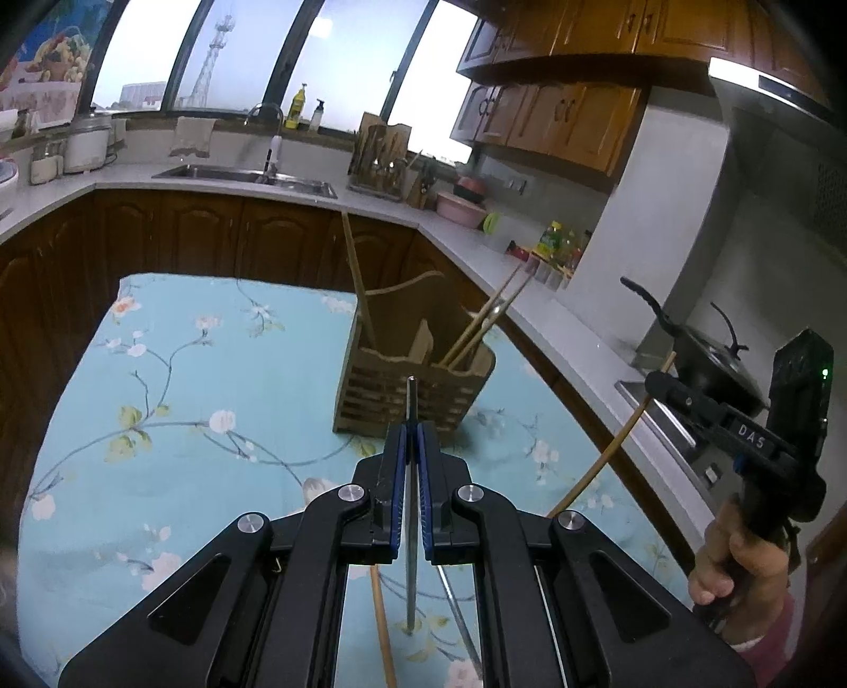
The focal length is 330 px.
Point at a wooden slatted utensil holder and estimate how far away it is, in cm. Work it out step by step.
Position in the image: (371, 388)
Endpoints: (347, 345), (493, 367)
Span in pixels = sqrt((493 - 347)**2 + (367 - 345)**2) = 148 px
Physical span ~ 14.9 cm
Depth = focal length * physical span / span in pixels = 330 * 14.9 / 148 = 33.2 cm
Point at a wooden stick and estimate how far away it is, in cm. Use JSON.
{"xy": [642, 407], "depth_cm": 18.6}
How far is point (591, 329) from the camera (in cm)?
88.0
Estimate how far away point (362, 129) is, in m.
1.321
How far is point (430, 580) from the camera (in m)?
0.240
